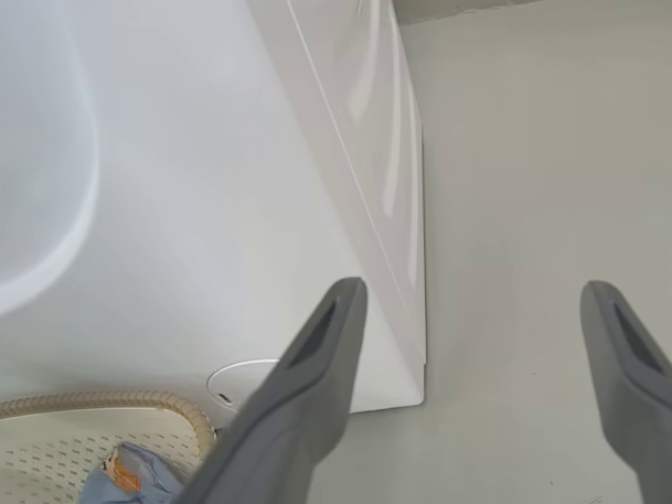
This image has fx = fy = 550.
Query: Of the spot at pixel (312, 156) and the spot at pixel (272, 52), which sits deeper in the scene?
Result: The spot at pixel (312, 156).
Query: Of the spot at pixel (338, 54) and the spot at pixel (180, 130), which sits deeper in the scene?
Result: The spot at pixel (338, 54).
Query: Of the spot at pixel (221, 0) and the spot at pixel (307, 168), which sits deeper in the scene?
Result: The spot at pixel (307, 168).
